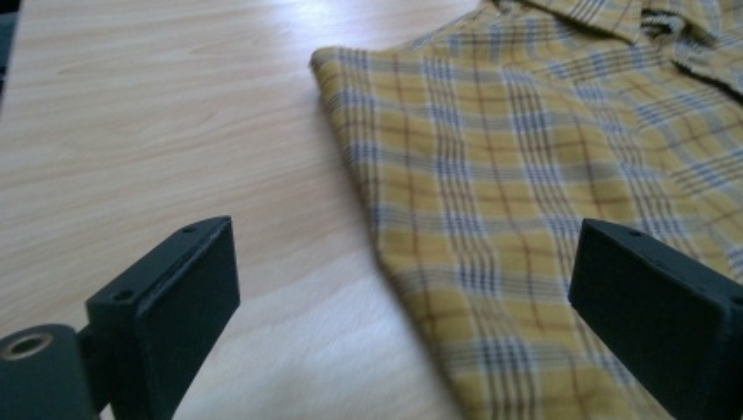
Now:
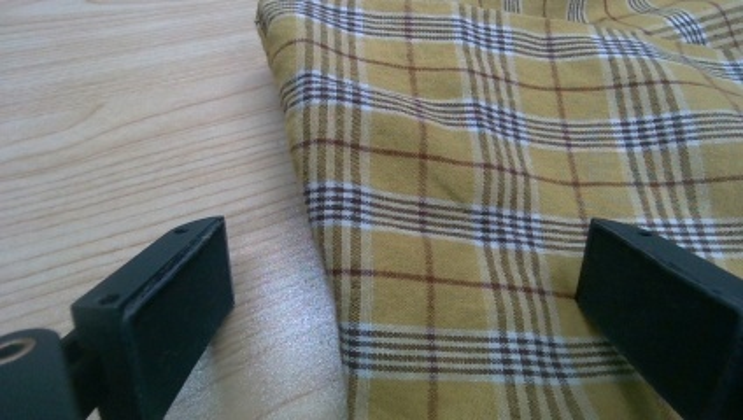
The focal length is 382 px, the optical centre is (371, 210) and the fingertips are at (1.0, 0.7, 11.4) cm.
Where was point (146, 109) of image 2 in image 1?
[242, 114]
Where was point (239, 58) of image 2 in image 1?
[296, 85]
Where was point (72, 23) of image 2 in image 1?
[186, 66]
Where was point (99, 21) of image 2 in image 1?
[202, 64]
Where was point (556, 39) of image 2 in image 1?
[479, 72]
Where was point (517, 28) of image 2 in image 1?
[457, 66]
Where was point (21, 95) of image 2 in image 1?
[165, 108]
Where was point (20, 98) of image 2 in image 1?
[164, 109]
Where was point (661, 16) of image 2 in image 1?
[542, 62]
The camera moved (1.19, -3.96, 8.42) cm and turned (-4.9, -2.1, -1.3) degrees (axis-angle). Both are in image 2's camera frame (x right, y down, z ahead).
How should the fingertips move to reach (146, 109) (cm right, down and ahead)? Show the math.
Same point in image 1: (242, 114)
Lens distortion: small
Without the rotation = (242, 114) rotated by (4.9, 2.1, 1.3) degrees = (257, 77)
Parallax in x = 257 - 146 = 111 px
Pixels from centre = 257 - 371 = -114 px
Depth = (focal length × move right - pixels from centre × move ahead) / parallax = (382 × 1.19 - (-114) × 8.42) / 111 = (454.58 - (-959.88)) / 111 = 1414.46 / 111 = 12.7 cm
Right of the camera = (x - centre x) × depth / focal length = (146 - 371) × 12.7 / 382 = -7.5 cm
Down from the camera = (y - centre y) × depth / focal length = (109 - 210) × 12.7 / 382 = -3.4 cm
Offset = (right, down, depth) - fingertips = (-7.5, -3.4, 12.7) - (1.0, 0.7, 11.4) = (-8.5, -4.1, 1.3) cm
If I closed now, would that point be between the fingertips? no
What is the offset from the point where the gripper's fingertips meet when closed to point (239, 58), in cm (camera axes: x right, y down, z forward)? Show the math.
Same point in image 1: (296, 85)
Lens distortion: small
Without the rotation = (296, 85) rotated by (4.9, 2.1, 1.3) degrees = (312, 47)
Parallax in x = 312 - 239 = 73 px
Pixels from centre = 312 - 371 = -59 px
Depth = (focal length × move right - pixels from centre × move ahead) / parallax = (382 × 1.19 - (-59) × 8.42) / 73 = (454.58 - (-496.78)) / 73 = 951.36 / 73 = 13.0 cm
Right of the camera = (x - centre x) × depth / focal length = (239 - 371) × 13.0 / 382 = -4.5 cm
Down from the camera = (y - centre y) × depth / focal length = (58 - 210) × 13.0 / 382 = -5.2 cm
Offset = (right, down, depth) - fingertips = (-4.5, -5.2, 13.0) - (1.0, 0.7, 11.4) = (-5.5, -5.9, 1.6) cm
If I closed now, would that point be between the fingertips? no
